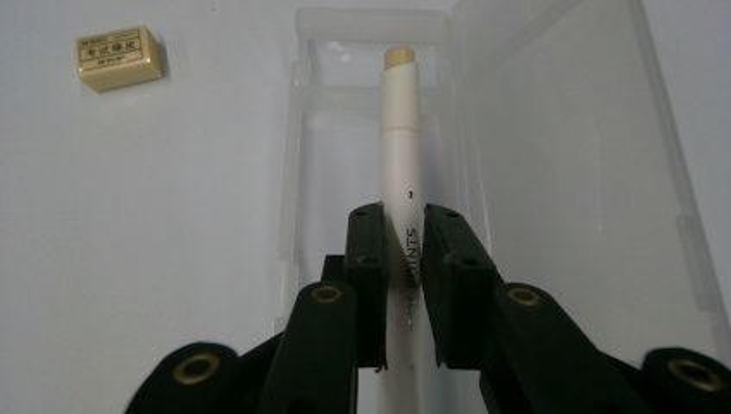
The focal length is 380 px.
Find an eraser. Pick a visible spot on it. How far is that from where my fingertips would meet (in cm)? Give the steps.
Where the fingertips would meet: at (394, 228), depth: about 11.2 cm
Eraser: at (119, 57), depth: about 17.1 cm
Forward = object depth - fingertip depth = 17.1 - 11.2 = 5.9 cm
Right of the fingertips: about -12.1 cm
Down from the fingertips: about -7.5 cm
Total distance = sqrt(forward^2 + right^2 + down^2) = sqrt(5.9^2 + (-12.1)^2 + (-7.5)^2) = 15.4 cm
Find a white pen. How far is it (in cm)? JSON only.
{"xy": [402, 130], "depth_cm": 9.3}
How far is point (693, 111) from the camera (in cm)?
18.6
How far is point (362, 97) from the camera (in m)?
0.183
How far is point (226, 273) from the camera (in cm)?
15.7
